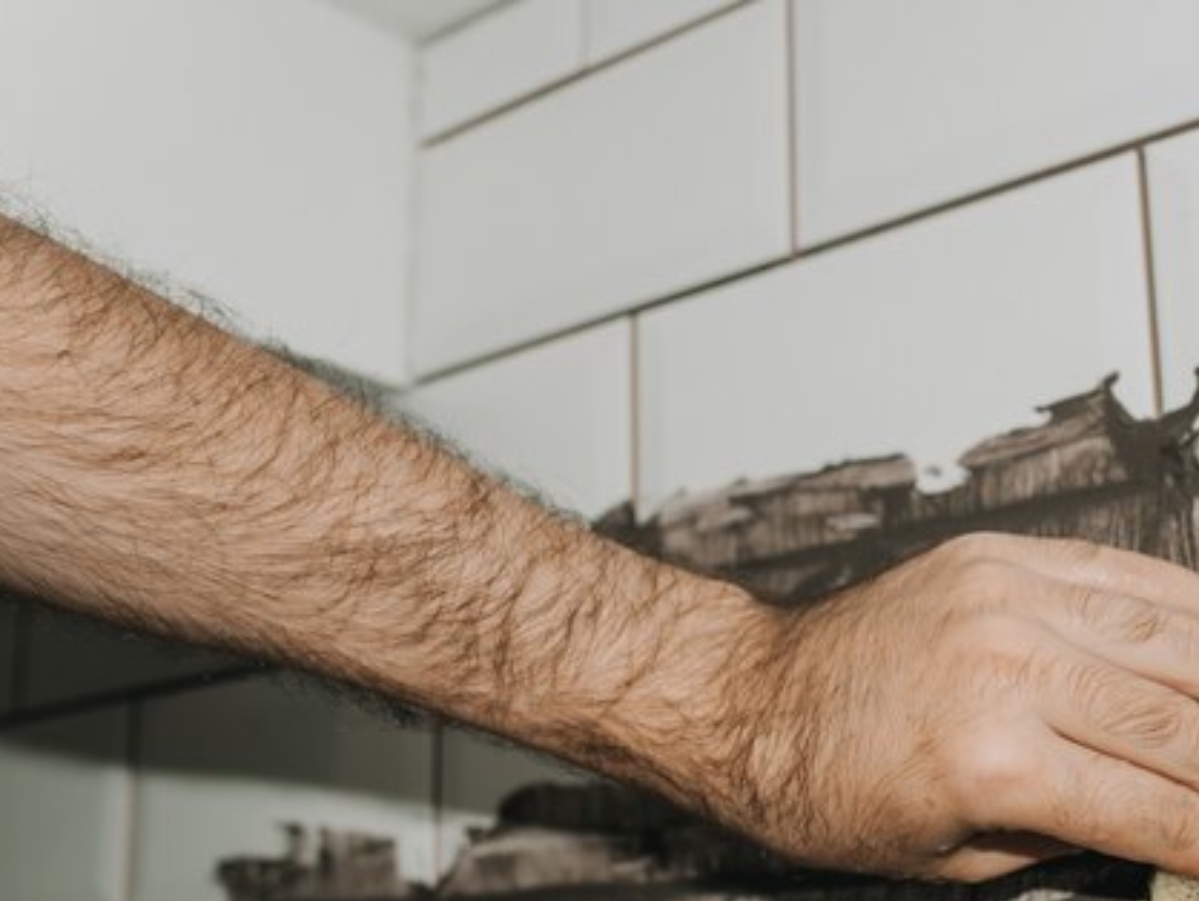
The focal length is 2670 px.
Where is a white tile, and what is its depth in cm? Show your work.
Location: (902, 340)
Edge pixels: (643, 426), (1137, 259)
Size in pixels = √((1137 - 643)² + (426 - 259)²) = 521 px
Physical size ≈ 15.2 cm
Distance = focal length × physical size / size in pixels = 2670 × 15.2 / 521 = 77.9 cm
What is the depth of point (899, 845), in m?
0.67
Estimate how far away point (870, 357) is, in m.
0.79
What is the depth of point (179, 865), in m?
0.97
